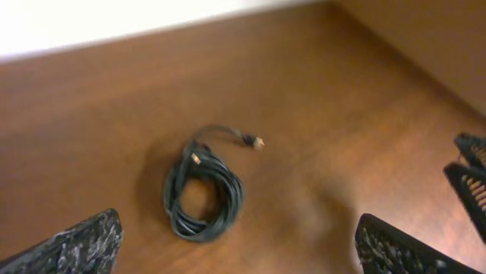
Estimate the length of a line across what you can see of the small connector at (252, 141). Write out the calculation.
Physical size ≈ 3.8 cm
Opposite edges: (243, 137), (263, 146)
Size in the image = sqrt((263 - 243)^2 + (146 - 137)^2) = 22 px
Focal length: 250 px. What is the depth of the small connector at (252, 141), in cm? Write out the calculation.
Depth = focal length * physical size / size in the image = 250 * 3.8 / 22 = 43.2 cm
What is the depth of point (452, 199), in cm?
47.2
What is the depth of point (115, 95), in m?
0.413
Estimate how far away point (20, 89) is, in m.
0.375
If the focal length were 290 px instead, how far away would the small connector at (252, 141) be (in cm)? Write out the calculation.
Depth = focal length * physical size / size in the image = 290 * 3.8 / 22 = 50.1 cm
